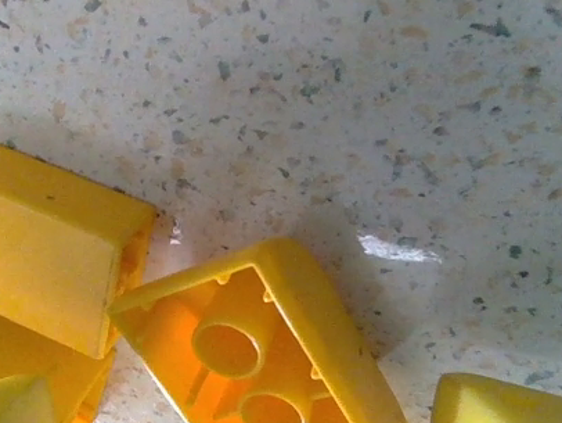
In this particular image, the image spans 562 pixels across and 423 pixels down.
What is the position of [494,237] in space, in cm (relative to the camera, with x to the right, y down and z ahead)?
(3.6, 0.4, 9.6)

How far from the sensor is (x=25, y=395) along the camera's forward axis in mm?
80

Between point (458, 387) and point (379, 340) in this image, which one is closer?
point (458, 387)

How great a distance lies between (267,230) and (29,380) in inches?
1.93

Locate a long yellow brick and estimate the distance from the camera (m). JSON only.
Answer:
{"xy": [273, 394], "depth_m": 0.094}

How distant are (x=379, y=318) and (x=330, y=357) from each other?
0.076 feet

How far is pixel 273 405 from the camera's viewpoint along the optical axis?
0.101 metres

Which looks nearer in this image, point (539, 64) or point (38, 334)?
point (539, 64)

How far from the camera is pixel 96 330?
10.6 cm

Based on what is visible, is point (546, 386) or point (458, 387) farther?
point (546, 386)

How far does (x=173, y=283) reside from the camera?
0.089 m

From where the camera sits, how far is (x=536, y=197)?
0.299ft

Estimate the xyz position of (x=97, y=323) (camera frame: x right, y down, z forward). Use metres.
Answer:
(-0.036, 0.022, 0.105)

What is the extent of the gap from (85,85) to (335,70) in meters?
0.047

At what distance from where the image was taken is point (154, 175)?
105mm

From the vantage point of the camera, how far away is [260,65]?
9.1 cm

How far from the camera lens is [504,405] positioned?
0.079 m

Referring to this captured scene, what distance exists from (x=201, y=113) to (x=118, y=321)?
0.136 ft
